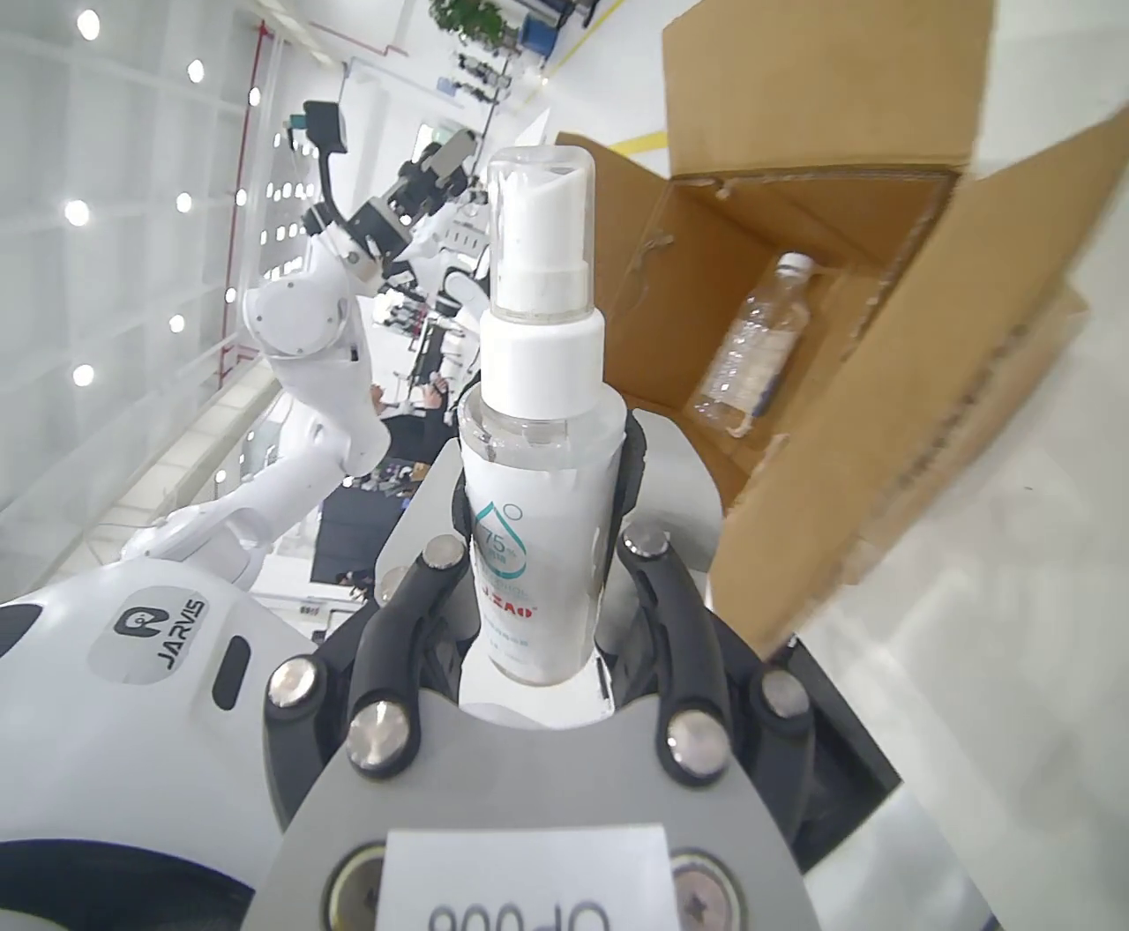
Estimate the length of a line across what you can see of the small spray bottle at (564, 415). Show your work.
Actual size ≈ 3.9 cm
Edge pixels: (459, 415), (625, 415)
Size in pixels = 625 - 459 = 166 px
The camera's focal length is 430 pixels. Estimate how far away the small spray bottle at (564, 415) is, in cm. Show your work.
Distance from the camera = focal length · actual size / size in pixels = 430 · 3.9 / 166 = 10.1 cm
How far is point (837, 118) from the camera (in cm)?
20.6
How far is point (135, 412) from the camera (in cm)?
517.5
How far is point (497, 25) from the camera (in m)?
4.588
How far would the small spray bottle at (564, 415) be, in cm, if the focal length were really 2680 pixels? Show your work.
Distance from the camera = focal length · actual size / size in pixels = 2680 · 3.9 / 166 = 63.0 cm
